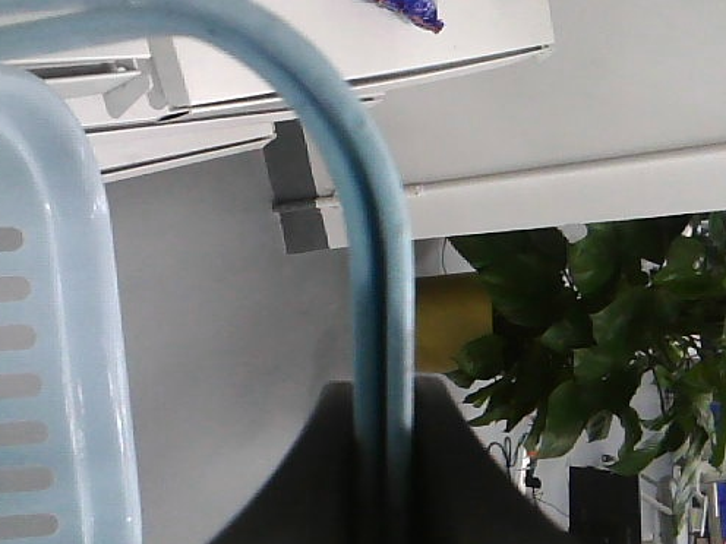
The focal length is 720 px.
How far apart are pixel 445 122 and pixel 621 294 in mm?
550

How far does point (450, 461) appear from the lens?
0.308 feet

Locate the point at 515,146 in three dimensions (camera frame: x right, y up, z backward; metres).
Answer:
(0.284, 0.233, -1.331)

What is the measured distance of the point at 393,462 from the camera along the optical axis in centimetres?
9.6

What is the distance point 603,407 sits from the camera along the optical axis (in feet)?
5.54

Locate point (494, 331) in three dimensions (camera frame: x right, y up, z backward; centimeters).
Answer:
(32.2, -14.6, -177.6)

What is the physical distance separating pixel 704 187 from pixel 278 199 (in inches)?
34.83

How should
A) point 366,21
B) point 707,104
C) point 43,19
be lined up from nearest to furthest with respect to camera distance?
1. point 43,19
2. point 366,21
3. point 707,104

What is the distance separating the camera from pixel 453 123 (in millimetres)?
1372

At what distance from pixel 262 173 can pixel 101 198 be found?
137.3cm

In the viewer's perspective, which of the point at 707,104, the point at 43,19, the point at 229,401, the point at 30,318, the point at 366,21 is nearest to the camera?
the point at 30,318

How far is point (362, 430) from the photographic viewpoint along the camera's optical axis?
10.1cm

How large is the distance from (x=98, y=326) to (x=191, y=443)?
1.15 m

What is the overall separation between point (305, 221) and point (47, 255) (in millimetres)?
1420

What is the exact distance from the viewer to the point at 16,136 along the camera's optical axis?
0.811 ft

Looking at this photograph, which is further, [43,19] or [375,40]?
[375,40]

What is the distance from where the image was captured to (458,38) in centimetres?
79.9

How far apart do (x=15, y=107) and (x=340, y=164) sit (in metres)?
0.20

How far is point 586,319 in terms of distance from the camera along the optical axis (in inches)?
64.24

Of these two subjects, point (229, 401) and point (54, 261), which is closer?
point (54, 261)

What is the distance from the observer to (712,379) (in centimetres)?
163.3

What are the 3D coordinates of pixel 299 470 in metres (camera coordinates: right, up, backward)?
(-0.008, -0.024, -0.089)
